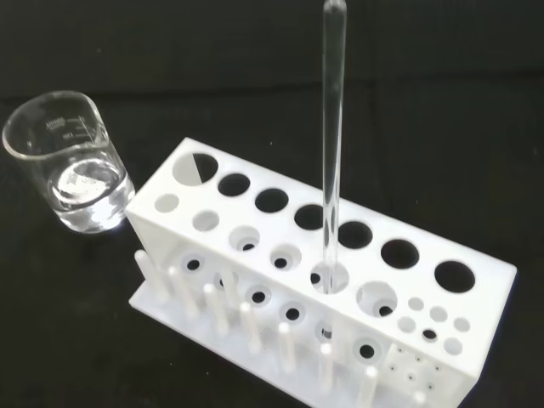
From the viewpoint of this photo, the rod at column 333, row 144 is 0.22 metres away.
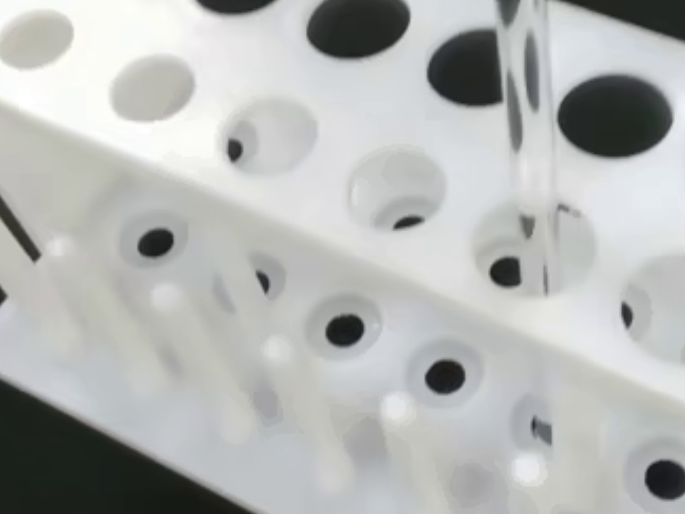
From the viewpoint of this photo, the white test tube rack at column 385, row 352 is 0.31 metres away.
